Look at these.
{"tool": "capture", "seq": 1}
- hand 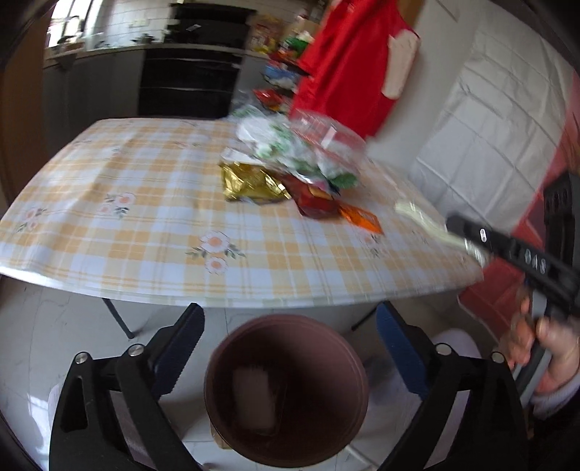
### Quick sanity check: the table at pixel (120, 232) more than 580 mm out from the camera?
No

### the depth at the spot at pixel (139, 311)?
601 mm or so.

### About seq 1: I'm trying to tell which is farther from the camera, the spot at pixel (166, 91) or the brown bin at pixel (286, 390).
The spot at pixel (166, 91) is the farther one.

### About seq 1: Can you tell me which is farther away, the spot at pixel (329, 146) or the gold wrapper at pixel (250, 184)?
The gold wrapper at pixel (250, 184) is farther.

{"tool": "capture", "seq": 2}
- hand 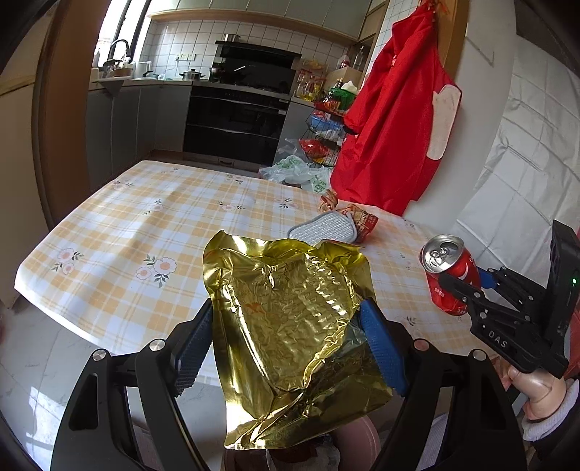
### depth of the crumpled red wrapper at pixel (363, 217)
Depth: 512 mm.

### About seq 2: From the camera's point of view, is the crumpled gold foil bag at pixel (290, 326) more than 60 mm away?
Yes

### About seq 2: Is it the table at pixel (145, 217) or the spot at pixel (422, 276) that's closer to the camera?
The closer one is the table at pixel (145, 217).

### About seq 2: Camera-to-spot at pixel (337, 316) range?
Close to 113 mm.

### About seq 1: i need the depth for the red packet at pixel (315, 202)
I'd say 349 mm.

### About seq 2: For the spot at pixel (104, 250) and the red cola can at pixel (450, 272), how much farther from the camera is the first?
It's 111 mm deeper.

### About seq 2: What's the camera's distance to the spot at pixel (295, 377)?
93 mm.

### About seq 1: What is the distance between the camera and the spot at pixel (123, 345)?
501 mm or so.

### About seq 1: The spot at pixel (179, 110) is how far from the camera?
Looks like 1615 mm.

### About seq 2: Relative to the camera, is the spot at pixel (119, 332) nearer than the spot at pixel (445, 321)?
Yes

